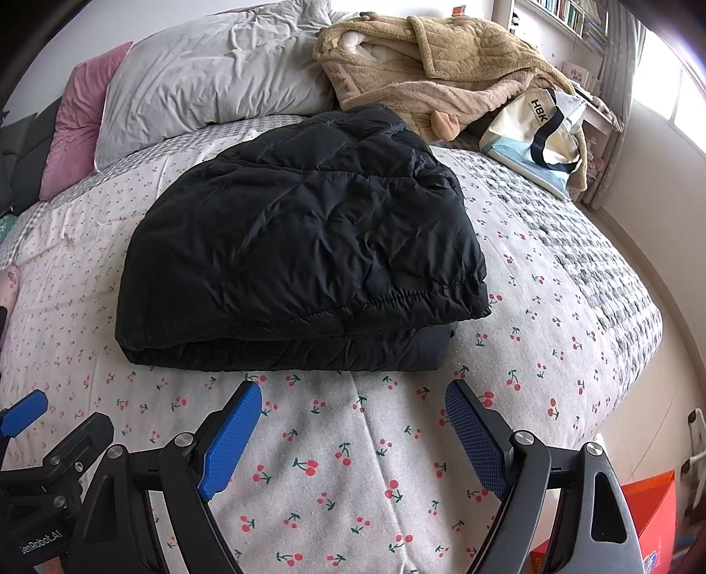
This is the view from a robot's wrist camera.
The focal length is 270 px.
How far away does the tote bag at (538, 137) sit from the point where this was shot? Give it in cm.
Its depth is about 49.9 cm.
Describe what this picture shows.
A folded black quilted item lies on a cherry-patterned sheet, with pillows, a fuzzy tan blanket or garment and a bag behind it, and black gripper jaws with blue pads in the foreground.
How much larger is the depth of the spot at (297, 106) than that of the spot at (398, 73)? Give it in cm.
I'd say 12.0 cm.
how far away is the spot at (419, 192) from the camera in this shot
Give it in cm.
Somewhere near 19.5 cm.
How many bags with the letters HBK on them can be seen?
One
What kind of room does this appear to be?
A bedroom
